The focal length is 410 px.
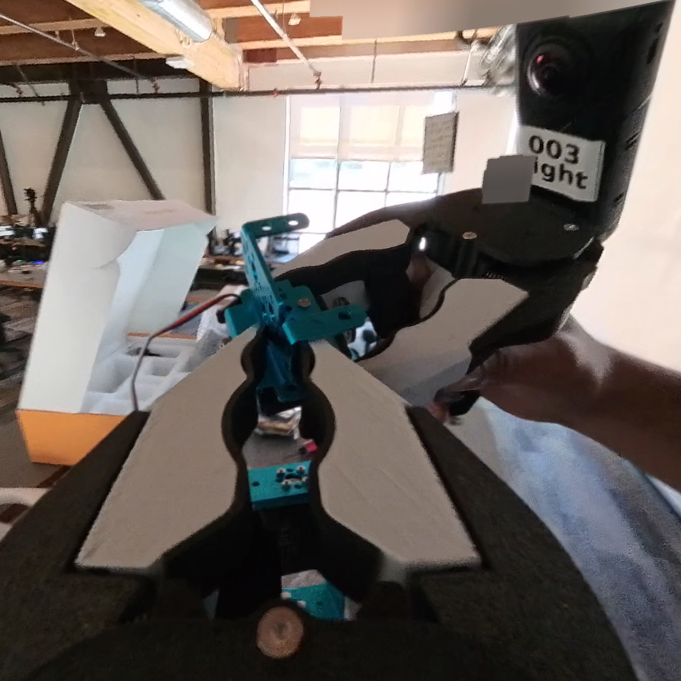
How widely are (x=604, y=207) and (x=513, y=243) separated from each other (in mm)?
47

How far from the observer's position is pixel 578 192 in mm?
200

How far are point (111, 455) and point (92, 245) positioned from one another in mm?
433

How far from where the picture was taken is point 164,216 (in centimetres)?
54.8

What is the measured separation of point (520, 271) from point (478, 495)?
12.9 centimetres

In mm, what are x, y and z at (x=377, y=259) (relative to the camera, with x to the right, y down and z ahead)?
(15, -37, 201)

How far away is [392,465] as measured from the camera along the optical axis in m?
0.081

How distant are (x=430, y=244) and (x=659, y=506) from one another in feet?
9.040

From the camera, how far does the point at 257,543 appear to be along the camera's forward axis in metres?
0.133

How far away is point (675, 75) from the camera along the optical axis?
302.3cm

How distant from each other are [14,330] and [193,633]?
5.087 meters

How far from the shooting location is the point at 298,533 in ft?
0.438

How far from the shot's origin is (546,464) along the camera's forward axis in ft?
8.399

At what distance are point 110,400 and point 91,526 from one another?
0.591 meters

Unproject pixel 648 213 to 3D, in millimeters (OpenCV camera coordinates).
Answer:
(1958, -801, 3046)

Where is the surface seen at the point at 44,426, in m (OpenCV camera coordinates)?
(-0.398, 0.116, 0.493)

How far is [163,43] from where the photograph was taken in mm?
4026

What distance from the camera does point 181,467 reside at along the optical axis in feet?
0.243
